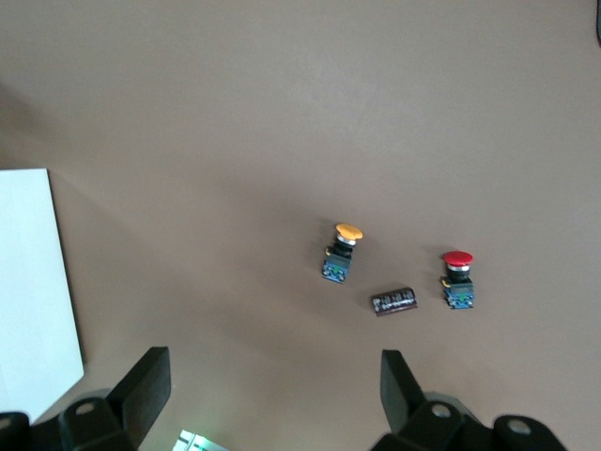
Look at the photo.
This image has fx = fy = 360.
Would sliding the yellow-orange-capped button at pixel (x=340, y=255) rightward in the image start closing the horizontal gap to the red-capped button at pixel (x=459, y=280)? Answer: yes
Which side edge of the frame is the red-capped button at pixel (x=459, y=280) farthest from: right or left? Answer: left
